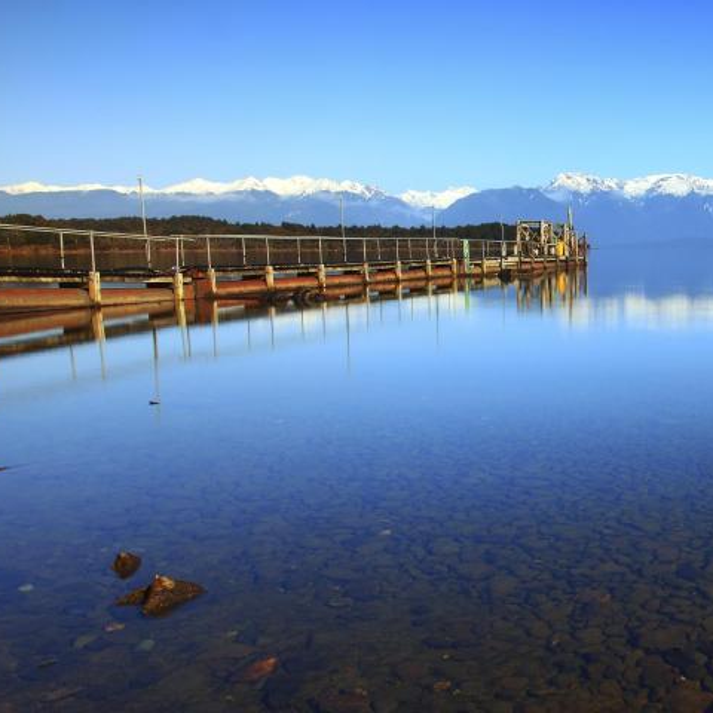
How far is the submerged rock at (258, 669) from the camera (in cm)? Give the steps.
Endpoints: (241, 678), (278, 661)
Physical size ≈ 32.8 cm
Size in pixels = √((278 - 241)² + (678 - 661)²) = 41 px
Focal length ≈ 820 px
Depth = focal length × physical size / size in pixels = 820 × 32.8 / 41 = 656.0 cm
